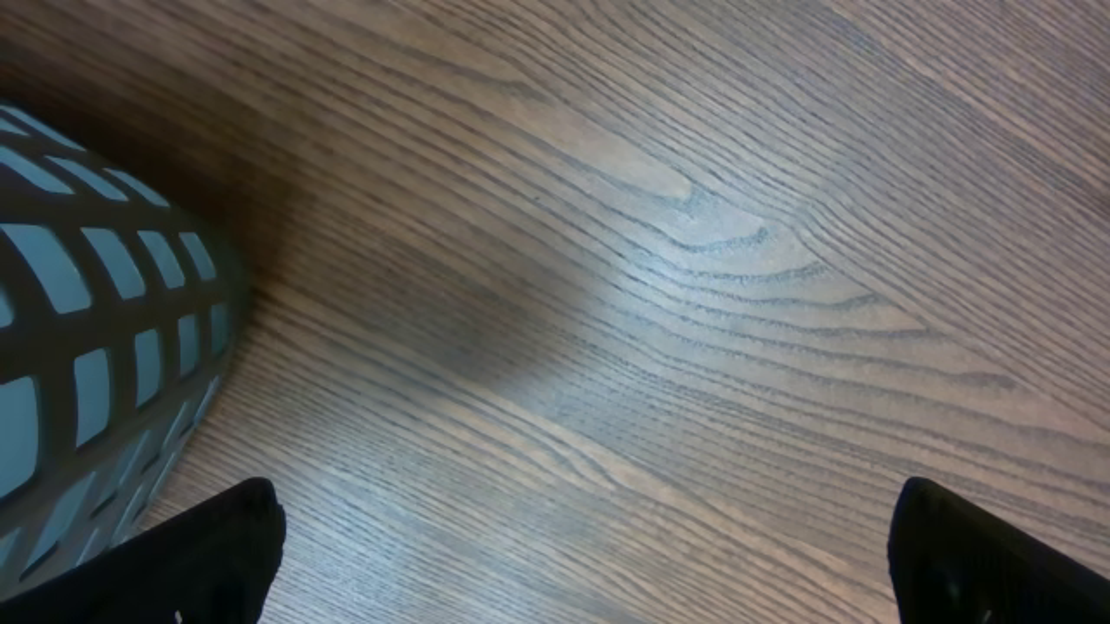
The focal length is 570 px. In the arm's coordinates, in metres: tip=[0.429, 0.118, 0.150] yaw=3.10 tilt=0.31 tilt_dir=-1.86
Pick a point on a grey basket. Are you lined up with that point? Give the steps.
Grey basket: at (122, 276)
Going straight down, the gripper lands at: (527, 334)
Gap right in the image ~ -0.102 m
Gap up in the image ~ 0.035 m
Image right, in the arm's axes = (cos(yaw), sin(yaw)) = (cos(3.10), sin(3.10)) = (-0.999, 0.042)
Image up, in the arm's axes = (-sin(yaw), cos(yaw)) = (-0.042, -0.999)
Move = gap right * image right + gap up * image up = -0.102 * (-0.999, 0.042) + 0.035 * (-0.042, -0.999) = (0.100, -0.039) m
Goal = tip + move = (0.429, 0.118) + (0.100, -0.039) = (0.529, 0.079) m
Length of the move = sqrt(0.100**2 + (-0.039)**2) = 0.107 m
Lined up (within 0.02 m)? 0.107 >= 0.02, so no
